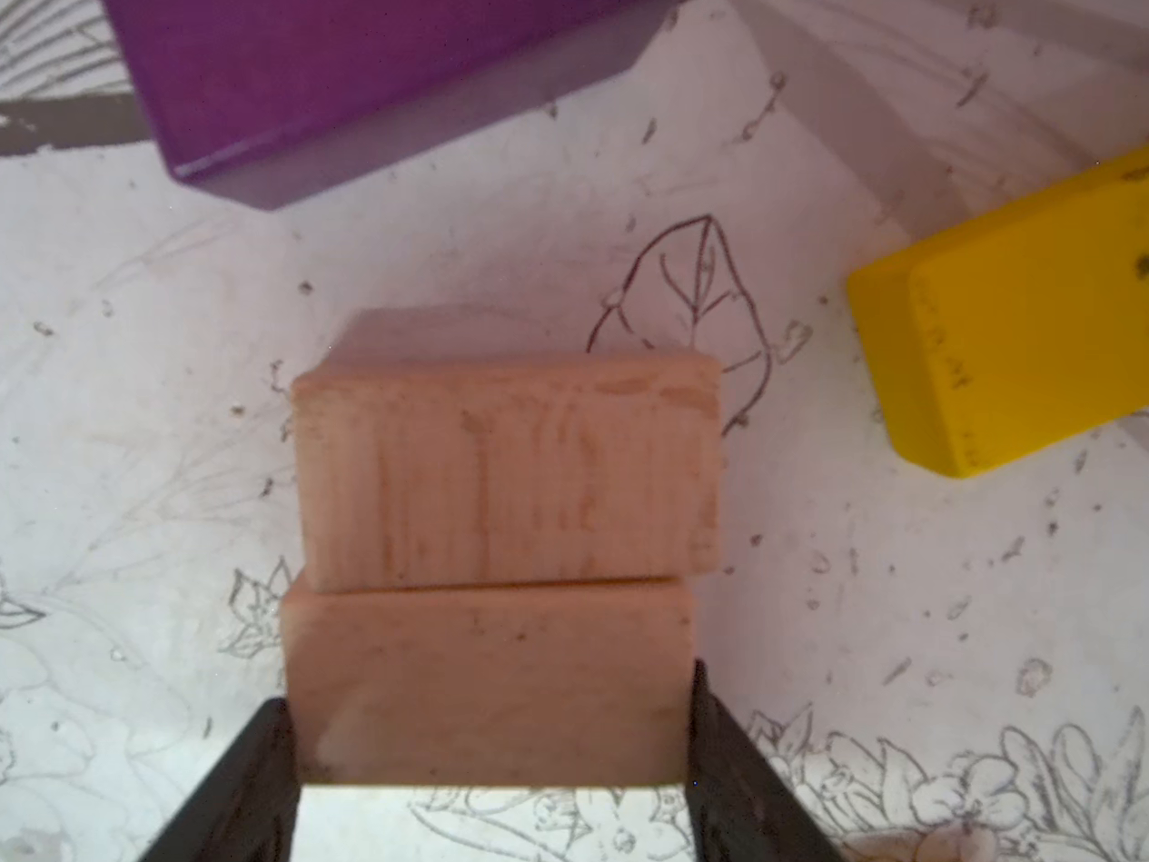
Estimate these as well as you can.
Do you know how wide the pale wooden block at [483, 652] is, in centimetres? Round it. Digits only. 3
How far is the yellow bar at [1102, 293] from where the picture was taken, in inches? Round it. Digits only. 3
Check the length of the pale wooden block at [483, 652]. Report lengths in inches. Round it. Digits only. 2
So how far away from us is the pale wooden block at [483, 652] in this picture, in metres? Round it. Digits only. 0.09
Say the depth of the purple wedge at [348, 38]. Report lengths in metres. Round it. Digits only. 0.06
